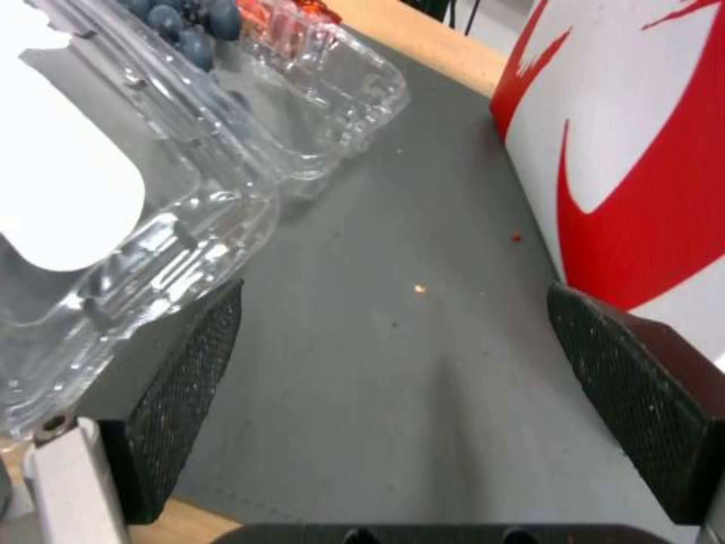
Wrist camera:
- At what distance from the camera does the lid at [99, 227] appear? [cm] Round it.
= 11
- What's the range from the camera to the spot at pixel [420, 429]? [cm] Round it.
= 13
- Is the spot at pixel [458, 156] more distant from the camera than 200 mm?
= yep
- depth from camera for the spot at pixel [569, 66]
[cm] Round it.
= 22
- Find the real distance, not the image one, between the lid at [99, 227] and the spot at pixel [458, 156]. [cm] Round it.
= 24
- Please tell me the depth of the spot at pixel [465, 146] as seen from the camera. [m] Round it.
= 0.30
